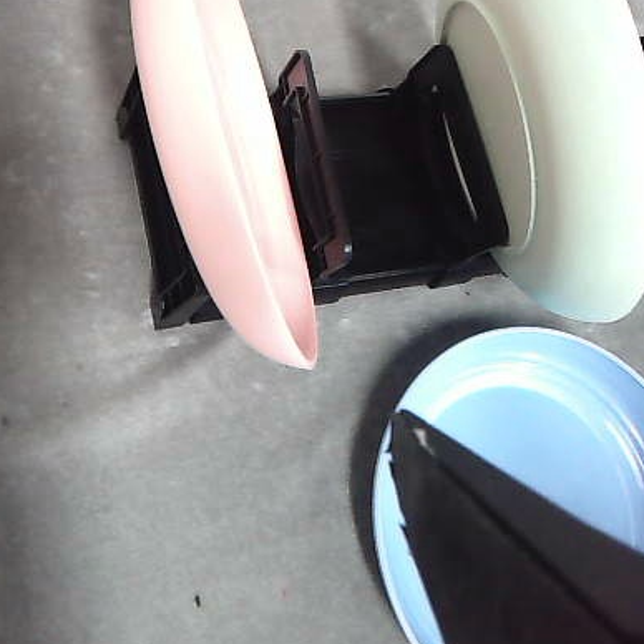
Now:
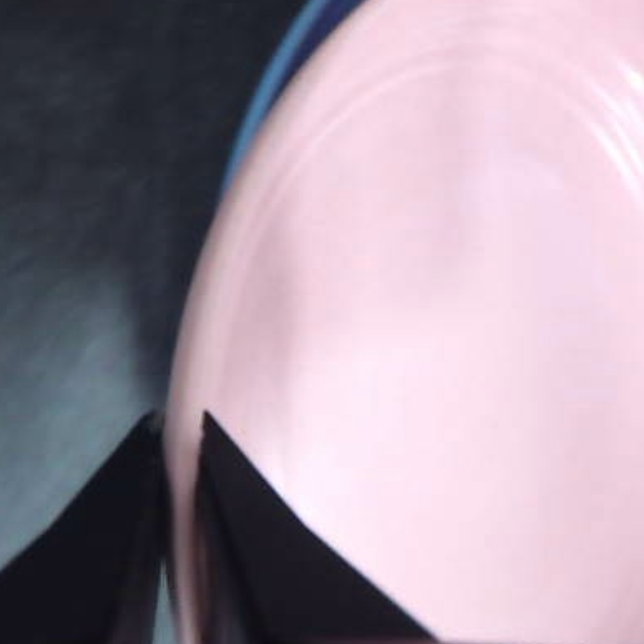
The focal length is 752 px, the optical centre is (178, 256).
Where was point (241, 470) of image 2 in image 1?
on the gripper
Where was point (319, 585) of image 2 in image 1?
on the gripper
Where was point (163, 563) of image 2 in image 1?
on the gripper
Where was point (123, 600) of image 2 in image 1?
on the gripper
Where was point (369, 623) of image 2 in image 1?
on the gripper
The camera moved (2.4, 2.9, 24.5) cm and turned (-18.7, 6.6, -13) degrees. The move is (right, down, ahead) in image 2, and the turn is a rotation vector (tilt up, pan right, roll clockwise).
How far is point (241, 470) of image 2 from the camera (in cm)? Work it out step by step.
Match in image 1: it moves with the camera, so can't triangulate
Estimated depth ~ 10.0 cm
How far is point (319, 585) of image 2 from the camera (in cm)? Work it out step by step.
Match in image 1: it moves with the camera, so can't triangulate
Estimated depth ~ 7.5 cm
